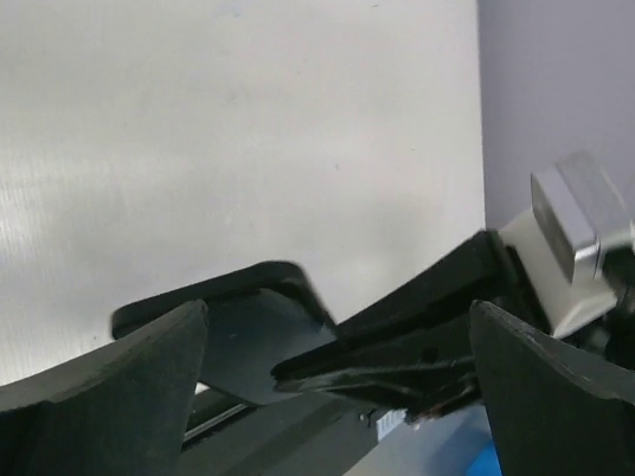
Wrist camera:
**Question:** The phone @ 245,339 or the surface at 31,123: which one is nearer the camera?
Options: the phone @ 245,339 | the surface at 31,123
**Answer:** the phone @ 245,339

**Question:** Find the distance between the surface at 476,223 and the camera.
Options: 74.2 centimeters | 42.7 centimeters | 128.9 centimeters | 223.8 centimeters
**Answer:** 74.2 centimeters

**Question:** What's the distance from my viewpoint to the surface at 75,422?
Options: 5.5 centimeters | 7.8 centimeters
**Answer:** 7.8 centimeters

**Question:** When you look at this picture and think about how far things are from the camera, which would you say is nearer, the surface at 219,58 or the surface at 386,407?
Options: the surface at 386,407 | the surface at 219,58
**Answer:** the surface at 386,407

